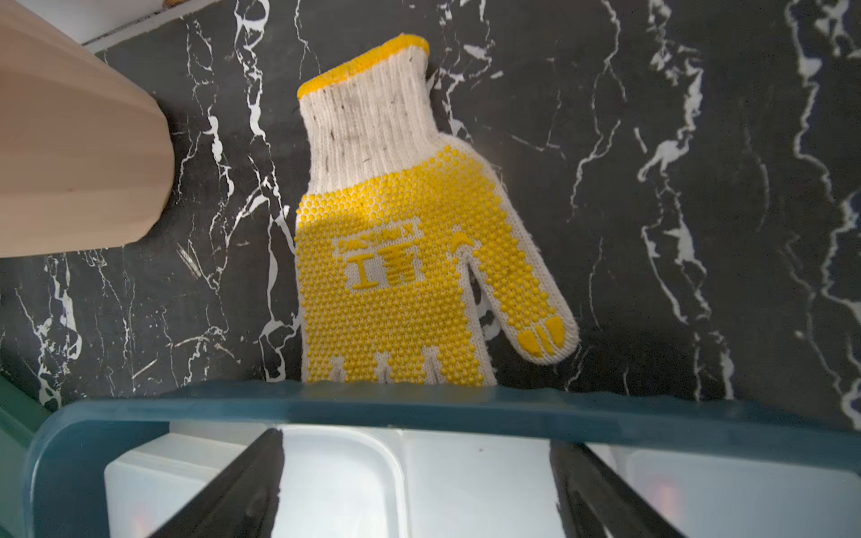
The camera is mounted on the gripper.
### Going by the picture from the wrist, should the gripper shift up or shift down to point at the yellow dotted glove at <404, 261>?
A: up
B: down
A

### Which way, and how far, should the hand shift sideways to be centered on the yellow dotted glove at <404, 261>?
left by 0.8 centimeters

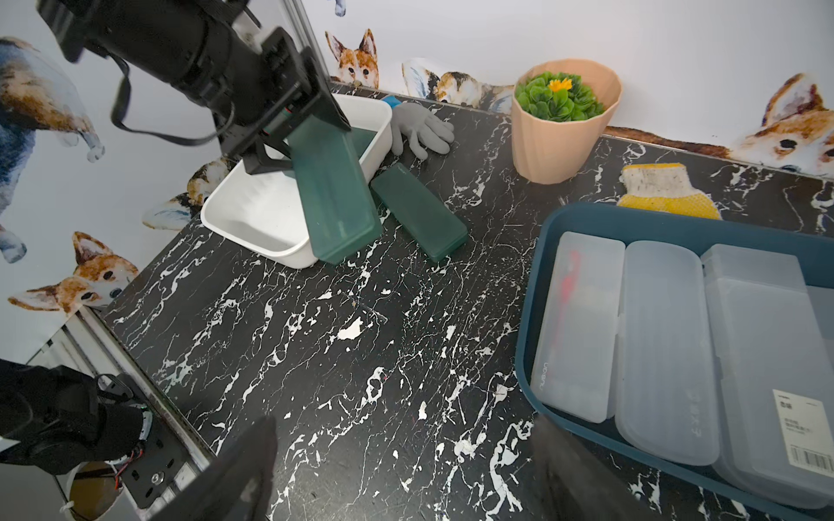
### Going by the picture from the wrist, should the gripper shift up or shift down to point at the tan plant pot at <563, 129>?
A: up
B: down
A

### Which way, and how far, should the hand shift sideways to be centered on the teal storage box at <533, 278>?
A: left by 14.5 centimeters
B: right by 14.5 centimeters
B

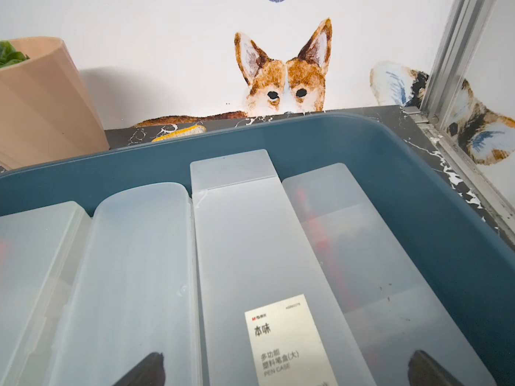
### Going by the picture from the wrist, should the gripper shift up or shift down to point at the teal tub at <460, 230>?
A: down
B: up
B

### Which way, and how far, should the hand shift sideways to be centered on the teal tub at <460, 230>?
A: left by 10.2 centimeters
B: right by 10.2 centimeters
B

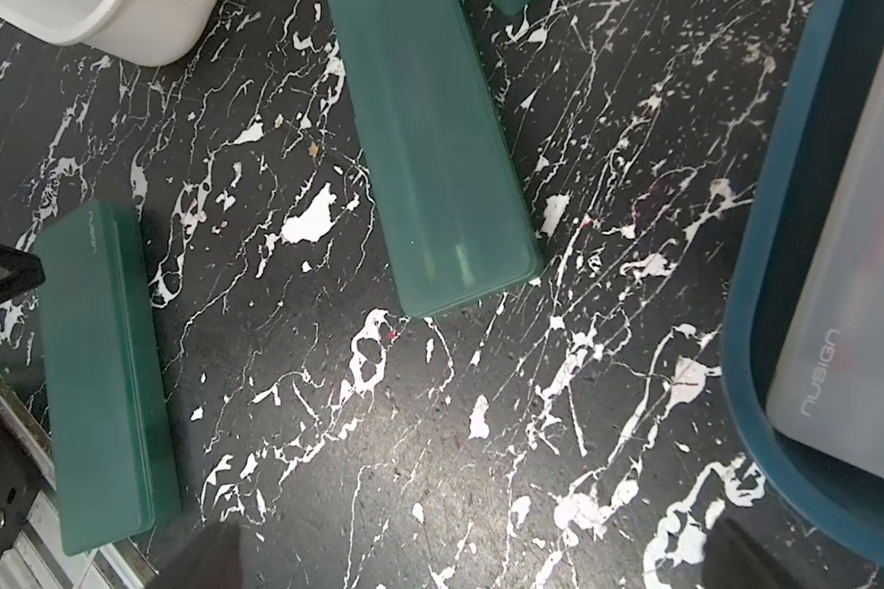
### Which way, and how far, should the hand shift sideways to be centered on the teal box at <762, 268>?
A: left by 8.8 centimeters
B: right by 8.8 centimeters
B

